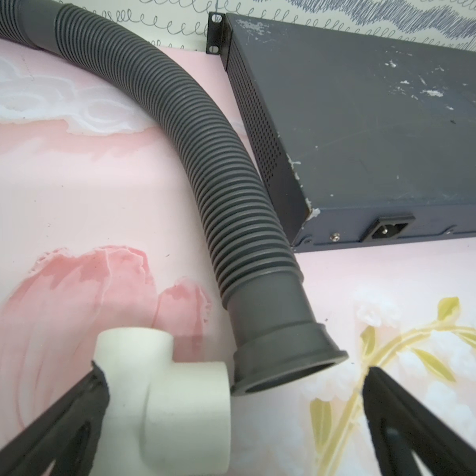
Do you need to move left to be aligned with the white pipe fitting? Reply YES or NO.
YES
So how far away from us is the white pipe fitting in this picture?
about 3.9 inches
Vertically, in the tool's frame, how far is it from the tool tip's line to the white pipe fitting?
0.8 inches down
